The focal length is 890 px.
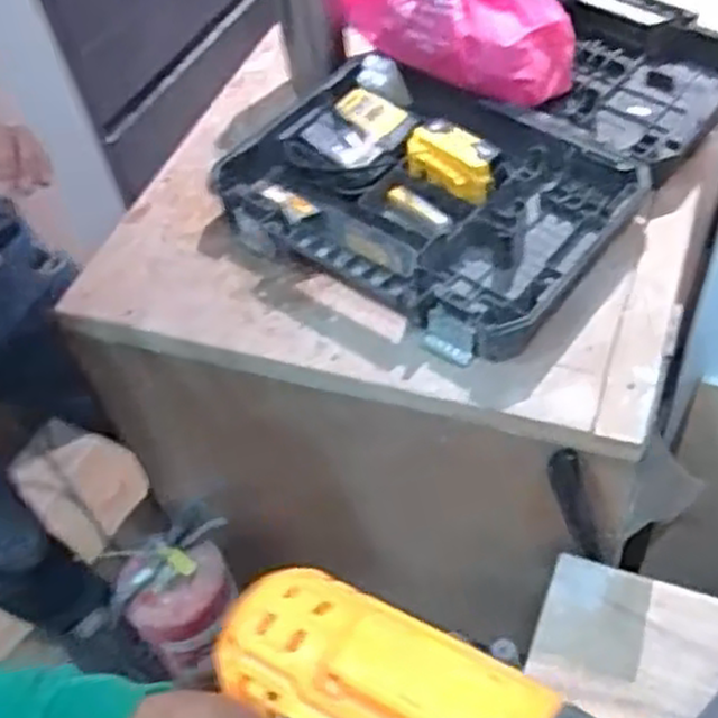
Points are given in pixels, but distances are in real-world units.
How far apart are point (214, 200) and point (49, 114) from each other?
0.722 metres

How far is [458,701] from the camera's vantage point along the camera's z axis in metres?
0.259

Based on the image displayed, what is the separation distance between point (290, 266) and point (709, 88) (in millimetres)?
604

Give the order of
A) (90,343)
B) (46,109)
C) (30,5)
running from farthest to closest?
1. (46,109)
2. (30,5)
3. (90,343)

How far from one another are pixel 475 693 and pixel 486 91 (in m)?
0.937

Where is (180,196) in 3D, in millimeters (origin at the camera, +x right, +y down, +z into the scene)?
(-207, -193, 1124)

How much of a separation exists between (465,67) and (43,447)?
3.813 feet

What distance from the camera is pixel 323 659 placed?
0.920 ft

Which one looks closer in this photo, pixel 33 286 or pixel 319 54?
pixel 33 286

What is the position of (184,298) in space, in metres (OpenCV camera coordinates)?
(-0.187, -0.065, 1.034)

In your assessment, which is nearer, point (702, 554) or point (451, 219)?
point (451, 219)

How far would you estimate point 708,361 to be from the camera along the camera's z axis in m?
1.084

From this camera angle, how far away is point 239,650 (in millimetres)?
302

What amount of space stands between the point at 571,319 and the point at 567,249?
0.076 meters

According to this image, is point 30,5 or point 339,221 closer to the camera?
point 339,221

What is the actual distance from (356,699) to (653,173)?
0.874m

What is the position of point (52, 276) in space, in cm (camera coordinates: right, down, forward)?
(-33.0, -8.9, 105.6)

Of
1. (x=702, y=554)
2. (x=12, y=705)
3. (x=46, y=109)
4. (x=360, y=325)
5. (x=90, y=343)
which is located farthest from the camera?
(x=46, y=109)

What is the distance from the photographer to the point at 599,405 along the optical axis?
0.872m

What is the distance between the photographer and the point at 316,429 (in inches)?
41.46

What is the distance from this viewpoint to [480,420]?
35.34 inches

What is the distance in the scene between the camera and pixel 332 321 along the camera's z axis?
986mm

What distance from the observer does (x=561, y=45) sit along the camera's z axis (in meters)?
1.076
